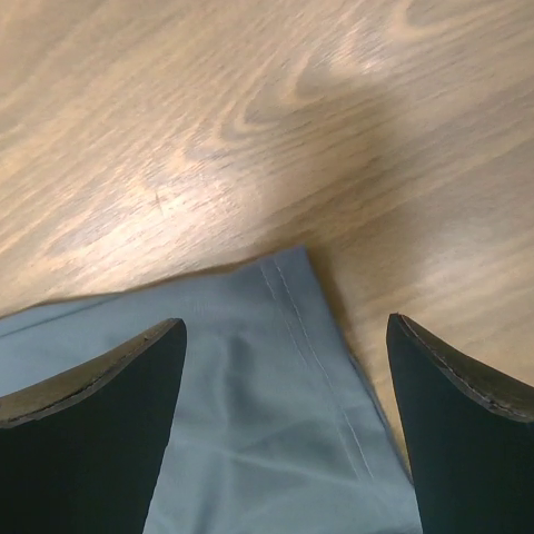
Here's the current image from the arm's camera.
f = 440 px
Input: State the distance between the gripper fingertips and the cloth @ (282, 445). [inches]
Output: around 3.5 inches
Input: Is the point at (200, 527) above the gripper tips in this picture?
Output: no
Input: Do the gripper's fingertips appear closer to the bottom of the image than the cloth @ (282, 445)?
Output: no
